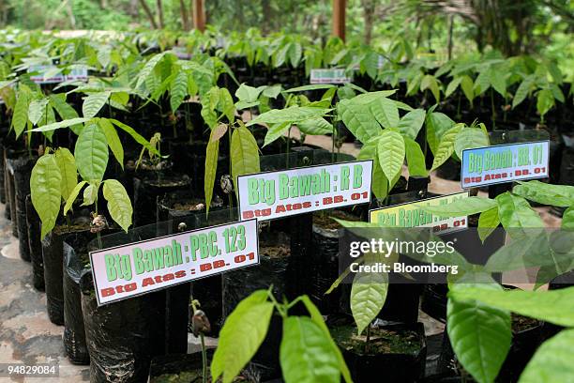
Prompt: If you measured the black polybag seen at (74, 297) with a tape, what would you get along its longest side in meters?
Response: Around 0.2 meters long.

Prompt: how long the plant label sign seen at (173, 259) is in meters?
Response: That's around 0.2 meters.

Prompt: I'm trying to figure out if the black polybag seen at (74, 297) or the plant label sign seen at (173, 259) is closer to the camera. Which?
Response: The closer one is the plant label sign.

